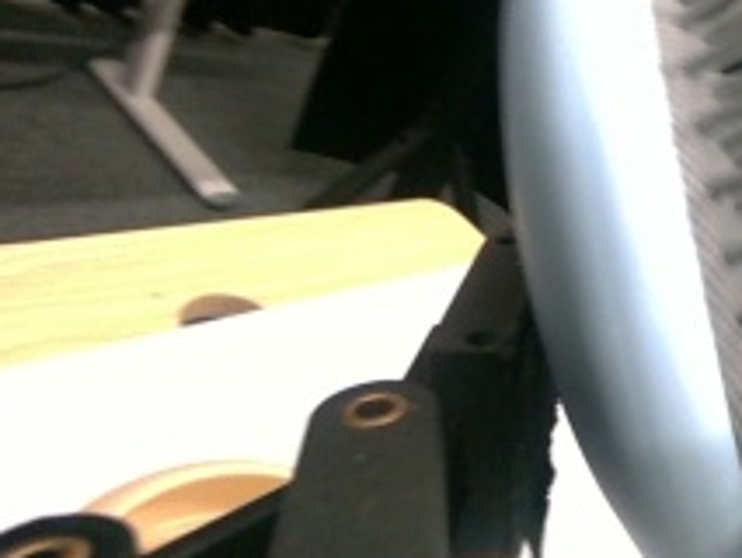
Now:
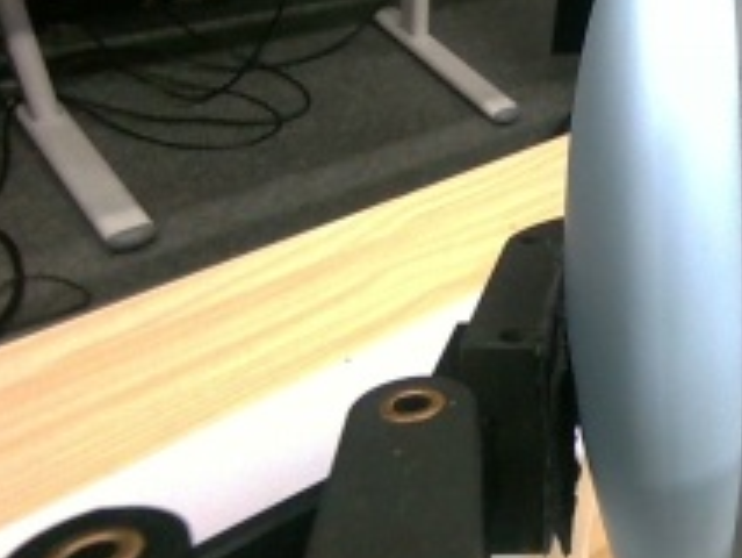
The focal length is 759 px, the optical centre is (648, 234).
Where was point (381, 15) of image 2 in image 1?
[98, 64]
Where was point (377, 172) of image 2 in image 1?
[41, 230]
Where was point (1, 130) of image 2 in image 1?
out of view
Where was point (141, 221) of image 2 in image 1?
out of view
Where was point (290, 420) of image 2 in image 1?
out of view
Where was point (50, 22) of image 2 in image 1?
out of view
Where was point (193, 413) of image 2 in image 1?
out of view
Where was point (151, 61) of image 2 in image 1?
out of view
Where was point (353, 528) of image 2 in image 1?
on the gripper
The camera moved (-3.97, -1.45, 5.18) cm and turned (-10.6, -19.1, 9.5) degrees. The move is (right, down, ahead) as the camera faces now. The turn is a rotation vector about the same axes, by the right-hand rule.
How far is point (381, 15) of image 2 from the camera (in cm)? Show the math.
In image 1: (98, 64)
Lens distortion: small
With the camera's turn undone = (98, 64) rotated by (10.6, 19.1, -9.5) degrees = (375, 15)
Disparity in x = 375 - 381 = -6 px, too small to triangulate
Depth by eye ≈ 178.5 cm
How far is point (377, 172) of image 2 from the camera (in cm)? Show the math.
In image 1: (41, 230)
Lens distortion: too large to triangulate
Depth by eye ≈ 140.4 cm
